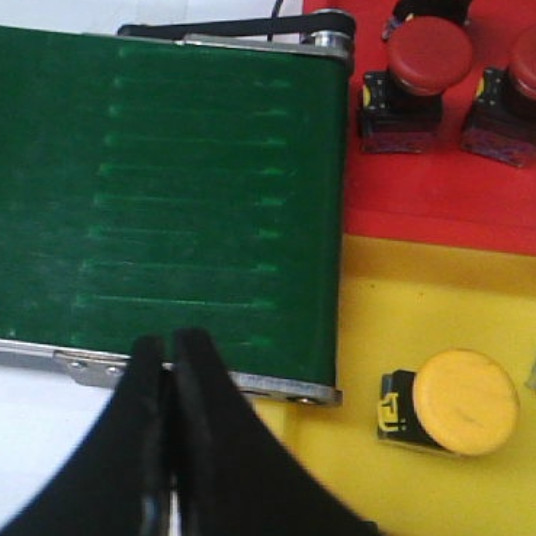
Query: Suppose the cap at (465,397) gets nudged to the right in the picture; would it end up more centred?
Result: no
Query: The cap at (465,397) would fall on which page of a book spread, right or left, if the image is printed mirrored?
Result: left
